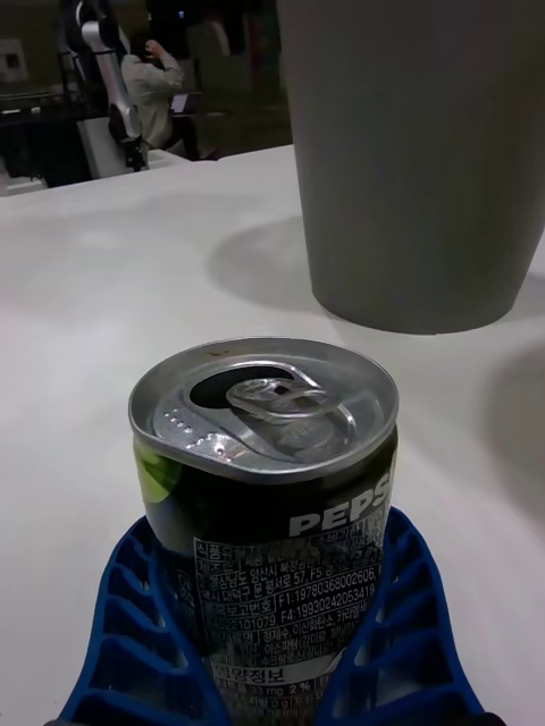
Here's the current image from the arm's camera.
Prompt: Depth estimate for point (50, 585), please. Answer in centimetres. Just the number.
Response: 16.5

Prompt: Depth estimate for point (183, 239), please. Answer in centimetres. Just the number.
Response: 47.6

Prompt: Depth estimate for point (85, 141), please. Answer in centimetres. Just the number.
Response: 208.4

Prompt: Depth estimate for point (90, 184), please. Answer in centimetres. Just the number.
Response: 72.7

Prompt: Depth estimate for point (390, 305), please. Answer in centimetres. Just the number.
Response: 28.9

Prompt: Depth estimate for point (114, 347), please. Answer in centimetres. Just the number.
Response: 30.5

